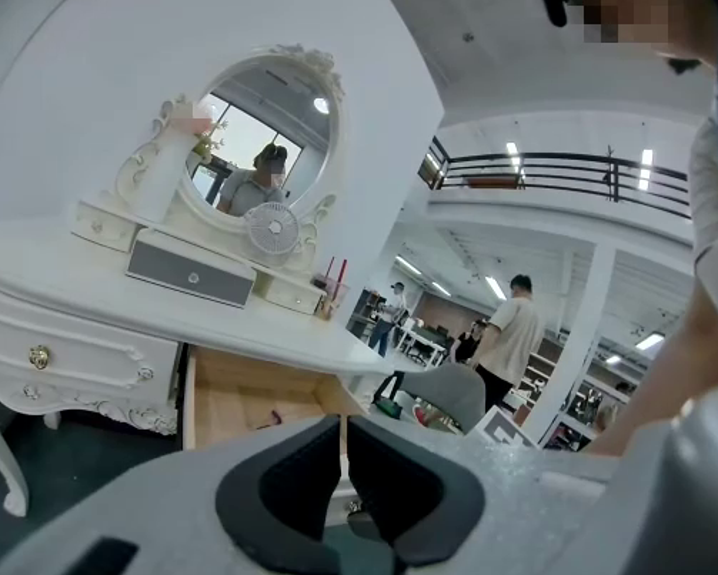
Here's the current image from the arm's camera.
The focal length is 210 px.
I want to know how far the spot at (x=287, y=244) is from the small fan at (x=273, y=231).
2.2 inches
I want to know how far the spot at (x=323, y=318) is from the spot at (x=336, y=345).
8.8 inches
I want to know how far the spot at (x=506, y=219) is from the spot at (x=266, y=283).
116.8 inches
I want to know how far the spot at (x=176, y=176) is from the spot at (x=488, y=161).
166.4 inches
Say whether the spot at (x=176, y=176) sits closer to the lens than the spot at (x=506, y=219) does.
Yes
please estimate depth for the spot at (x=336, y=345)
19.8 inches
